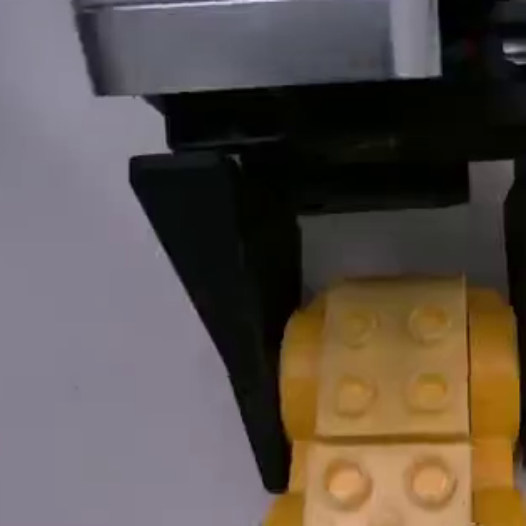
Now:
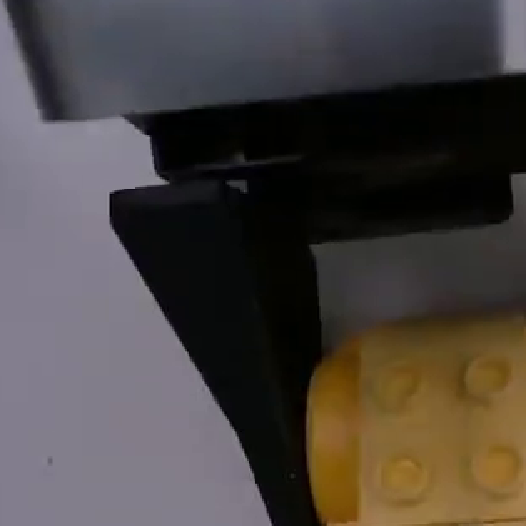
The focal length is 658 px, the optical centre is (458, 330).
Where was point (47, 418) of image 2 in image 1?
[75, 374]
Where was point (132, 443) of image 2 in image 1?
[144, 397]
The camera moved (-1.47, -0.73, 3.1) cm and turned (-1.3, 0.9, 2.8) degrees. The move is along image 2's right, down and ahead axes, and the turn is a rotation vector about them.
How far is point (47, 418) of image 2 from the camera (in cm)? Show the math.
Match in image 1: (75, 374)
Lens distortion: small
Without the rotation = (75, 374) rotated by (1.3, -0.9, -2.8) degrees = (64, 378)
Shift in y = 378 − 418 = -40 px
Pixels from centre = 378 − 330 = 48 px
Depth = (focal length × move down − pixels from centre × move ahead) ÷ shift = (658 × (-0.73) − 48 × 3.1) ÷ (-40) = (-480.34 − 148.8) ÷ (-40) = -629.14 ÷ (-40) = 15.7 cm
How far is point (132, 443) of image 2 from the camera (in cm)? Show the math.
Match in image 1: (144, 397)
Lens distortion: small
Without the rotation = (144, 397) rotated by (1.3, -0.9, -2.8) degrees = (135, 398)
Shift in y = 398 − 443 = -45 px
Pixels from centre = 398 − 330 = 68 px
Depth = (focal length × move down − pixels from centre × move ahead) ÷ shift = (658 × (-0.73) − 68 × 3.1) ÷ (-45) = (-480.34 − 210.8) ÷ (-45) = -691.14 ÷ (-45) = 15.4 cm
